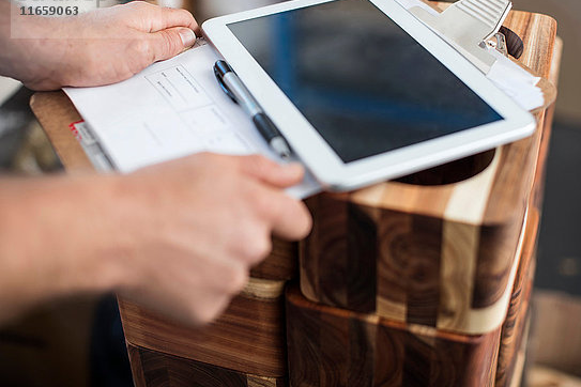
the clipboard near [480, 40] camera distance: 75.9 centimeters
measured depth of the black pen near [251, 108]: 70.3 centimeters
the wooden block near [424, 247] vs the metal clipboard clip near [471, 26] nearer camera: the wooden block
